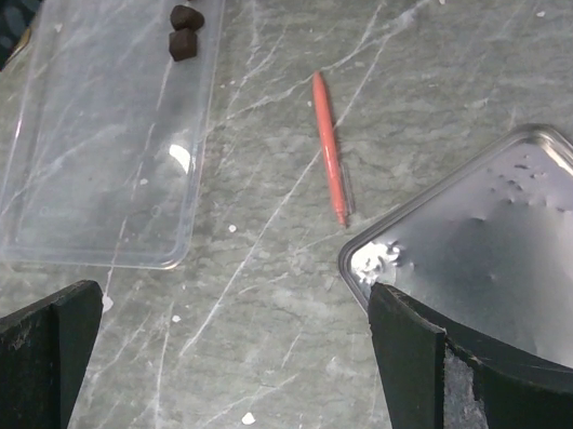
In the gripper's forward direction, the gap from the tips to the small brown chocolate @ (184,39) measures thirty-seven centimetres.
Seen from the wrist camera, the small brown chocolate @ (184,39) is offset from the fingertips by six centimetres to the left.
